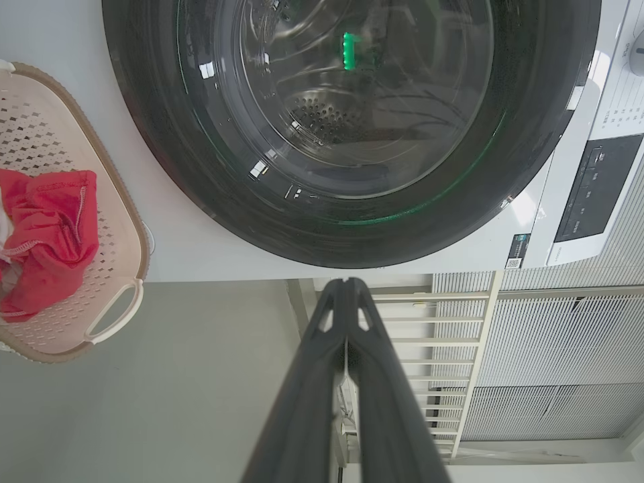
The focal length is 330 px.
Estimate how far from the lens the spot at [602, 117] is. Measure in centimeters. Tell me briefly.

From the viewpoint of this photo, the spot at [602, 117] is 35.1 centimeters away.

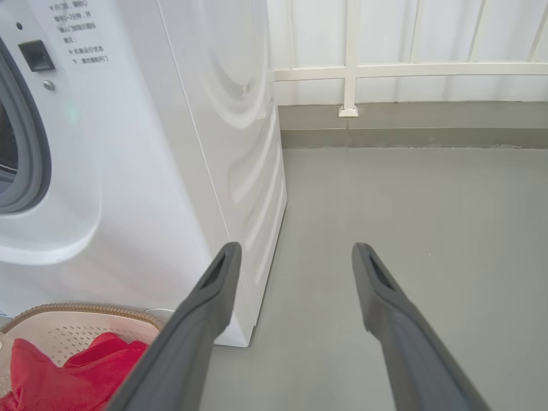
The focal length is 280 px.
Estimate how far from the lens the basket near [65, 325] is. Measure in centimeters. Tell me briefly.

From the viewpoint of this photo, the basket near [65, 325] is 43.1 centimeters away.

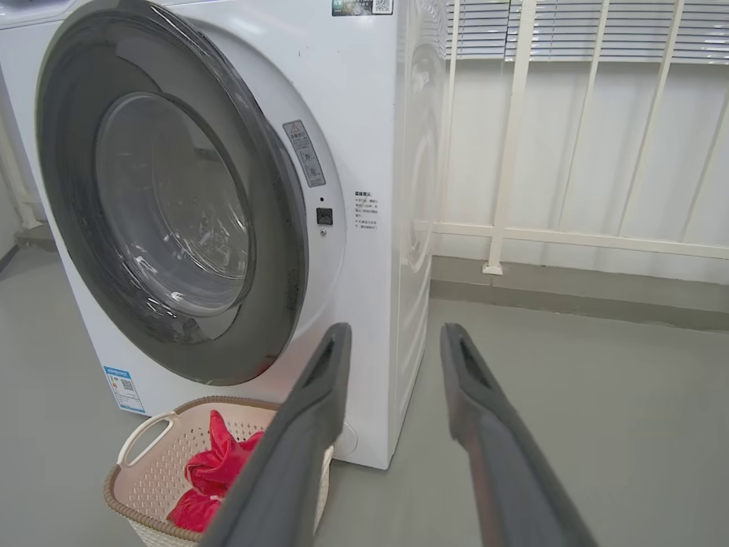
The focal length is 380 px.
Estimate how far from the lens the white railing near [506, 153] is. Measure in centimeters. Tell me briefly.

From the viewpoint of this photo, the white railing near [506, 153] is 110.8 centimeters away.

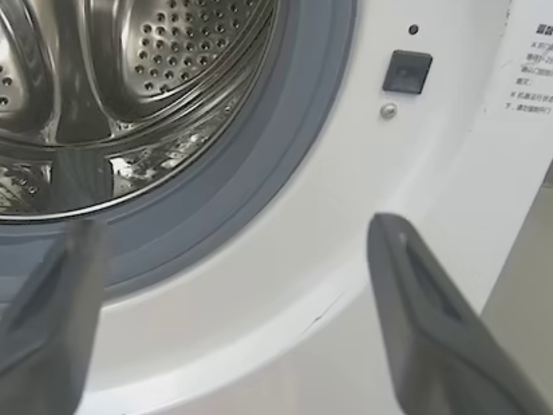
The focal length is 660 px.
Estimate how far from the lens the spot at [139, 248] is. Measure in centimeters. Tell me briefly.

From the viewpoint of this photo, the spot at [139, 248] is 34.7 centimeters away.

